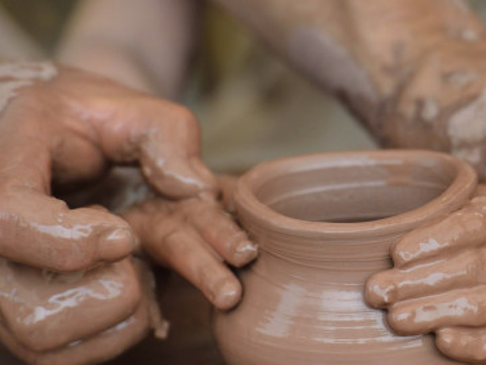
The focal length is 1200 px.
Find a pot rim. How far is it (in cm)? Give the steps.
Location: (350, 229)
Opposite edges: (236, 202), (474, 185)
Apparent size = √((474 − 236)² + (202 − 185)²) = 239 px
Real size ≈ 10.0 cm
Depth = focal length × real size ÷ apparent size = 1200 × 10.0 ÷ 239 = 50.2 cm
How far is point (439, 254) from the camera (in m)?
0.492
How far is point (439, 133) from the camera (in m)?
0.651
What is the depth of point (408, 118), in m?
0.692
